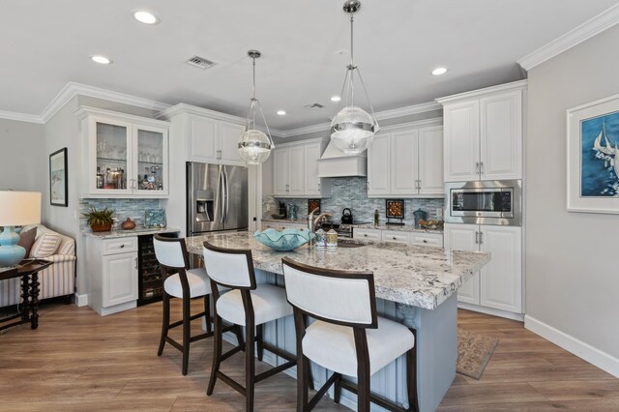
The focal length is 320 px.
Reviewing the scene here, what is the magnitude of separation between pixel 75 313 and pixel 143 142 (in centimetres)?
216

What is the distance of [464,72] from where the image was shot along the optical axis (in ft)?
10.8

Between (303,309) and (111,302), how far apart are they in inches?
122

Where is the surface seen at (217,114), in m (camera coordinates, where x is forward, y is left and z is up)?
(4.35, 1.26, 1.25)

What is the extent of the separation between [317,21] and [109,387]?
3022mm

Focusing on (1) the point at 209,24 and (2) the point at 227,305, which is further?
(1) the point at 209,24

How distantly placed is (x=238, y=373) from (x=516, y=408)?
1.88 m

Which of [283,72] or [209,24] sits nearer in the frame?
[209,24]

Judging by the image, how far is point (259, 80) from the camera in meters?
3.57

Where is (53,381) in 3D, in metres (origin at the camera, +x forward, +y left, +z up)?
(2.30, 1.84, -1.27)

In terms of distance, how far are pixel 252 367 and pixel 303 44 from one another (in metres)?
2.50

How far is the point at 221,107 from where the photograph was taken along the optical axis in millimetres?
4559

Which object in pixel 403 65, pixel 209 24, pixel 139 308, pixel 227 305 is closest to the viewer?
pixel 227 305

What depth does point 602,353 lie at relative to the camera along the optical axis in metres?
2.41

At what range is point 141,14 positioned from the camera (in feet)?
7.47

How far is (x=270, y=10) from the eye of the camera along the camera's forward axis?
88.2 inches

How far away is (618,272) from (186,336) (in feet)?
10.6

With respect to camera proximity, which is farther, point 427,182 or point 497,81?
point 427,182

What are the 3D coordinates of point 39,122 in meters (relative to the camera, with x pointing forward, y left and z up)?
(5.16, 4.38, 1.35)

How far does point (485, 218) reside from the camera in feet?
11.4

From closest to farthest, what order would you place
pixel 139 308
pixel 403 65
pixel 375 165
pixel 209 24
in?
pixel 209 24
pixel 403 65
pixel 139 308
pixel 375 165

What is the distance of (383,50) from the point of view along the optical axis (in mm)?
2838

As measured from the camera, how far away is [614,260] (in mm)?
2348
